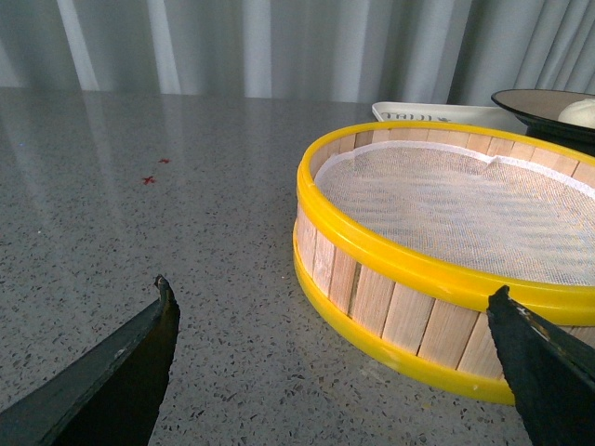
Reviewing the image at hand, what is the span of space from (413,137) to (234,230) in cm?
17.6

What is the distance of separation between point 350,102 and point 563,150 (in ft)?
1.426

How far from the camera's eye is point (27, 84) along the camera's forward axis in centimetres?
65.4

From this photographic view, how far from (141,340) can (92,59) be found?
0.692 meters

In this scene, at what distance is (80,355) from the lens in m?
0.184

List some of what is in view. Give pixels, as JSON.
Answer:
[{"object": "yellow-rimmed steamer basket", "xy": [447, 260]}]

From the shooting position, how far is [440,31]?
0.597m

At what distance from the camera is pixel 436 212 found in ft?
0.874

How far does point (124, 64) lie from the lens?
0.643 m

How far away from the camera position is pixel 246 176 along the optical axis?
37.4 cm

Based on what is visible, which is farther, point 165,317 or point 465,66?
point 465,66

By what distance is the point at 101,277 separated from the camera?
0.235 meters

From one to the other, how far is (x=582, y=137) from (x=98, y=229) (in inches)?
16.25

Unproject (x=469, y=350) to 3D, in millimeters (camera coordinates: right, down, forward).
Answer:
(75, 53, 161)

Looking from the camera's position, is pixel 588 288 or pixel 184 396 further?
pixel 184 396

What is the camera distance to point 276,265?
0.828ft

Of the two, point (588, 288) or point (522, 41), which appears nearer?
point (588, 288)

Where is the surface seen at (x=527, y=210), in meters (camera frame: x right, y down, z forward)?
(0.173, -0.013, 0.276)
